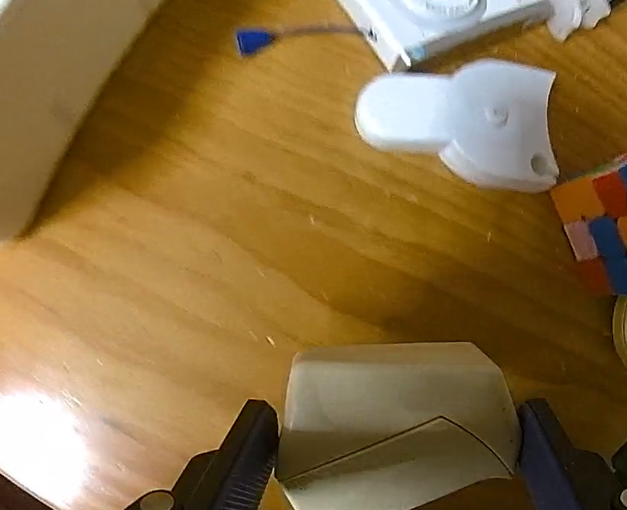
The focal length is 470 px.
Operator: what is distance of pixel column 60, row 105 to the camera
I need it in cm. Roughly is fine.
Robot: About 16 cm.
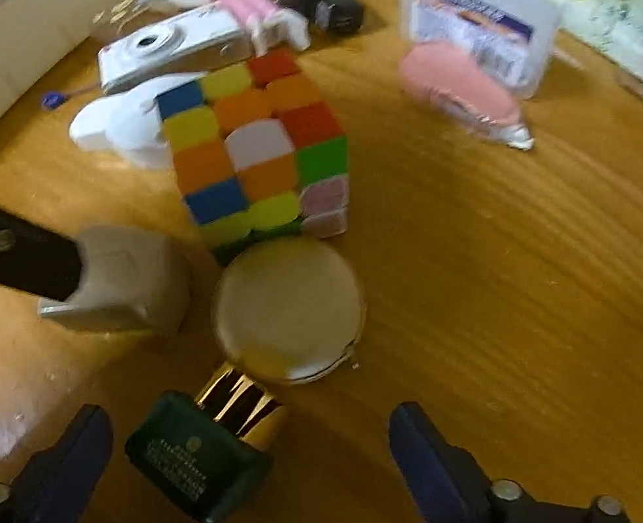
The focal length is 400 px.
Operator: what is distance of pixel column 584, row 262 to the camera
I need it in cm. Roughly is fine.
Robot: About 16 cm.
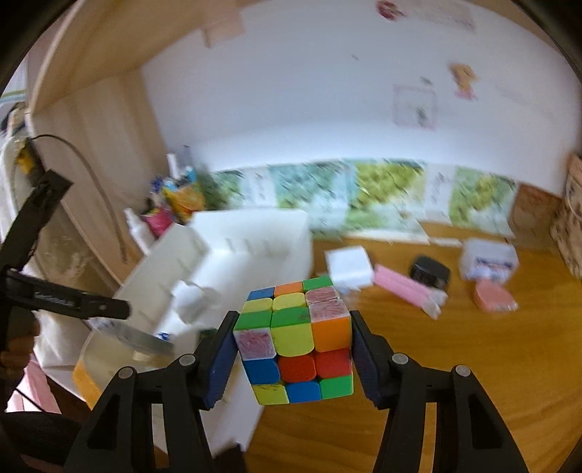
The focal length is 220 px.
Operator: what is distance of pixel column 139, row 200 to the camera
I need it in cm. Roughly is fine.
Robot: About 40 cm.
